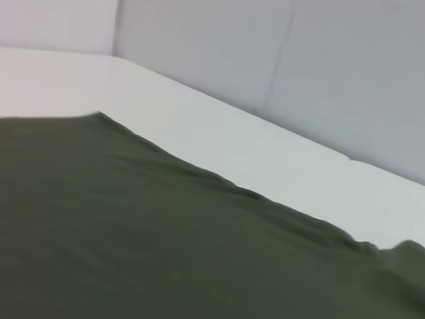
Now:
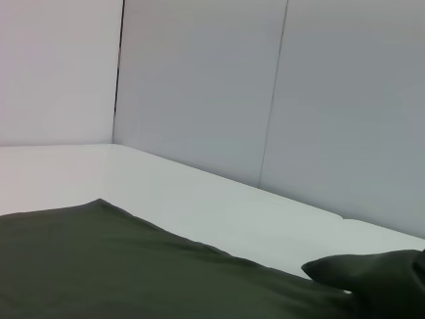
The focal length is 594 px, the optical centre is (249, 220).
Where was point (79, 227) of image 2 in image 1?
[78, 139]
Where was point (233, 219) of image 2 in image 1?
[237, 148]
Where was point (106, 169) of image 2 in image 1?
[105, 82]
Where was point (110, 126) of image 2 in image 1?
[112, 37]
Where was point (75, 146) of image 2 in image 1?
[73, 54]
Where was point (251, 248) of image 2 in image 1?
[256, 179]
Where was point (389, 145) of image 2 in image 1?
[406, 85]
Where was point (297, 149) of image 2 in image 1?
[309, 80]
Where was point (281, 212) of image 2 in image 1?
[287, 146]
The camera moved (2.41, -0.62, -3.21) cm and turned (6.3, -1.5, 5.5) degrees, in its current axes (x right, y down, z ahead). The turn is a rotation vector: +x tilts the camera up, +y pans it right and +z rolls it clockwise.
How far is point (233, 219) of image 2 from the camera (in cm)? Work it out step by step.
In image 1: (237, 148)
Lens distortion: small
Corrected for the turn = (237, 148) rotated by (-6.3, 1.5, -5.5) degrees = (249, 214)
Parallax in x = 249 - 233 = 16 px
Pixels from centre = 249 - 249 = 0 px
Depth = (focal length * move right - pixels from centre * move ahead) / parallax = (594 * 2.41 - 0 * (-3.21)) / 16 = (1431.54 - 0) / 16 = 1431.54 / 16 = 89.5 cm
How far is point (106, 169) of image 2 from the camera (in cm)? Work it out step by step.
In image 1: (105, 82)
Lens distortion: small
Corrected for the turn = (105, 82) rotated by (-6.3, 1.5, -5.5) degrees = (115, 163)
Parallax in x = 115 - 106 = 9 px, too small to triangulate
Estimated depth ≈ 105.7 cm
